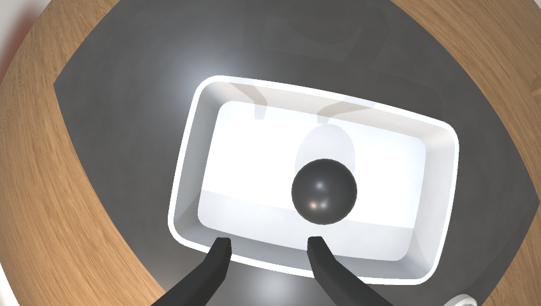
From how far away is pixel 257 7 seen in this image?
291 mm

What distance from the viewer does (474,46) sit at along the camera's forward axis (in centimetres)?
108.2

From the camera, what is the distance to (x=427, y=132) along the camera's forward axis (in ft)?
0.706

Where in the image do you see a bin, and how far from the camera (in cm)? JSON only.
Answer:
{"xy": [293, 130], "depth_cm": 26.2}

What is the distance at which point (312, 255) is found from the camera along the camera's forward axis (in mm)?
114

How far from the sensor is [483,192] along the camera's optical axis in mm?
228

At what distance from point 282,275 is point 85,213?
5.599 feet

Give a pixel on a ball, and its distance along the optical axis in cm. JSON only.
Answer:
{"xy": [324, 191], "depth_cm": 18.7}

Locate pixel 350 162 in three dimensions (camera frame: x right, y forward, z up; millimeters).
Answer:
(94, 252, -12)

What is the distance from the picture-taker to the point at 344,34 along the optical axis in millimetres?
273

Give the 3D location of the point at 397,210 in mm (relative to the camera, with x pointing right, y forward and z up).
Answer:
(156, 239, -71)

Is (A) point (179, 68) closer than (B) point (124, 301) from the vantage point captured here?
Yes

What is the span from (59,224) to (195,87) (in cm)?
206.2

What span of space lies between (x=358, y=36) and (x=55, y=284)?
2.815m

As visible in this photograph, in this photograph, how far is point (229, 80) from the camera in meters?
0.211

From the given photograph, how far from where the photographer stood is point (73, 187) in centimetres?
125.3

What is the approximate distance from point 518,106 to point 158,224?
234.4cm

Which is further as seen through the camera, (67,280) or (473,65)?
(67,280)

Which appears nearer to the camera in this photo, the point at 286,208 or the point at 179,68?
the point at 286,208
